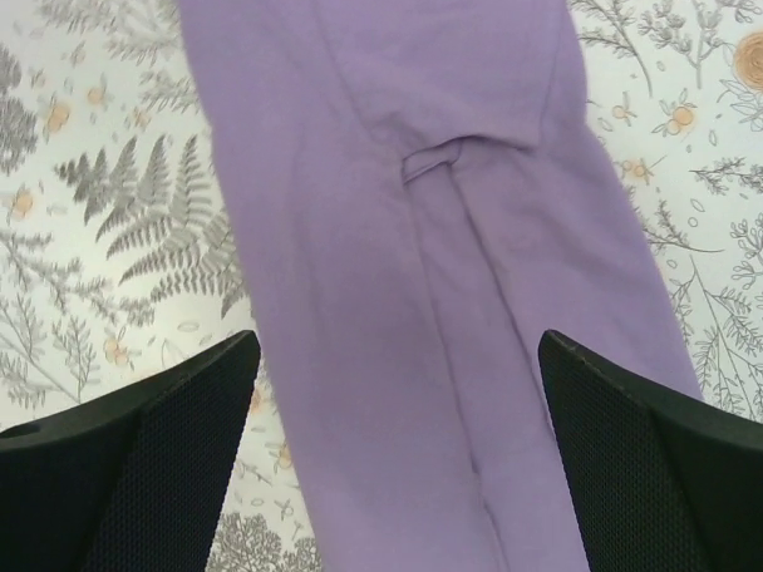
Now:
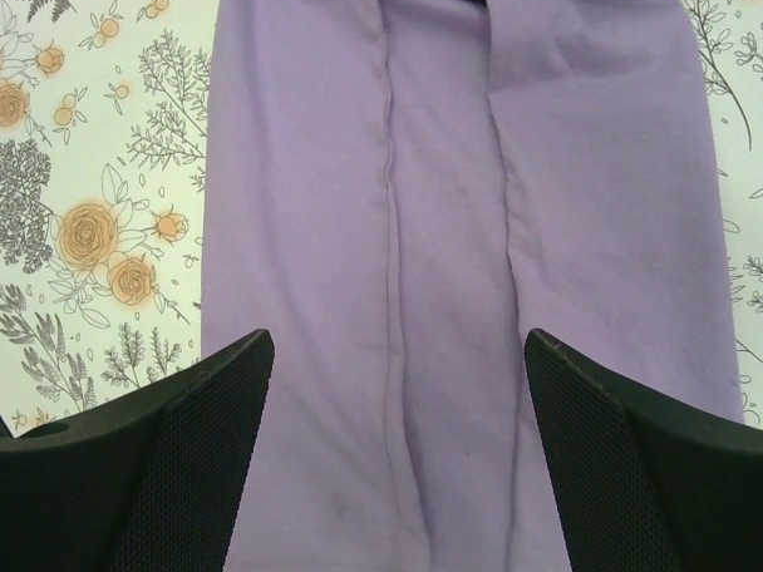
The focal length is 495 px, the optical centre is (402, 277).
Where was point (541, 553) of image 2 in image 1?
out of view
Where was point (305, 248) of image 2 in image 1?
hidden
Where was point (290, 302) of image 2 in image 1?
hidden
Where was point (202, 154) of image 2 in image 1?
out of view
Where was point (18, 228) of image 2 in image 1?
out of view
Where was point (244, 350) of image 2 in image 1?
on the gripper
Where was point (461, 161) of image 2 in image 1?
hidden
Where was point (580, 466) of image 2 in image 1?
on the gripper
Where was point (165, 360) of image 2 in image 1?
out of view
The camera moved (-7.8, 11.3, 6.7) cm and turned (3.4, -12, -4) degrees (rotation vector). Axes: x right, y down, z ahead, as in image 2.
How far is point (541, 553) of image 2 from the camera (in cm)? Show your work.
In image 1: out of view, so can't triangulate
Estimated depth ≈ 22.8 cm
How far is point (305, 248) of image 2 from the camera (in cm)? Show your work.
In image 1: hidden, so can't triangulate
Estimated depth ≈ 26.2 cm
